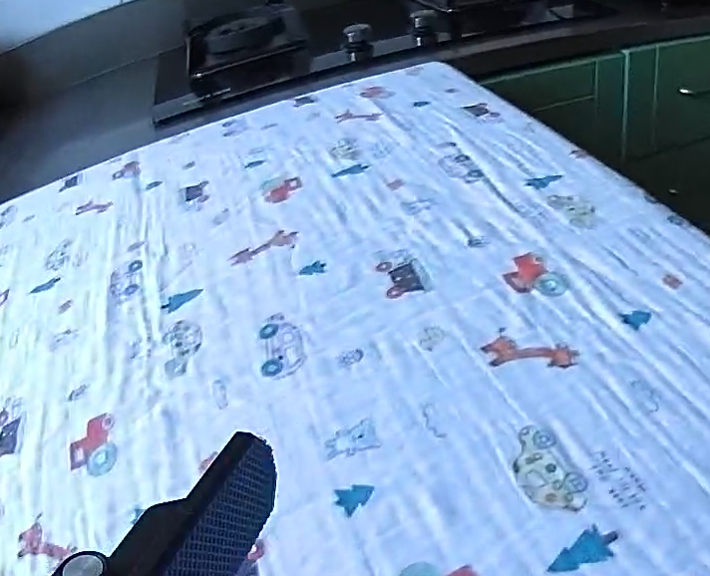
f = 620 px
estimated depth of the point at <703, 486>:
9.0 in
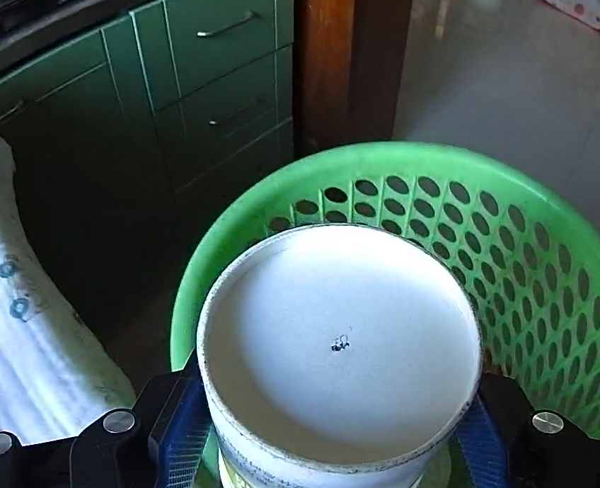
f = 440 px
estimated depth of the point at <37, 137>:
23.3 in
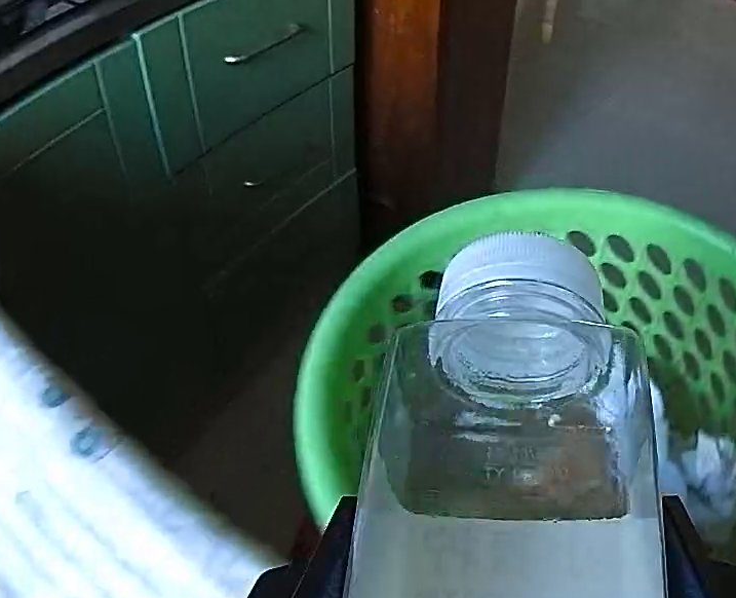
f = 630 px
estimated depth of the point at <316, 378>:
10.2 in
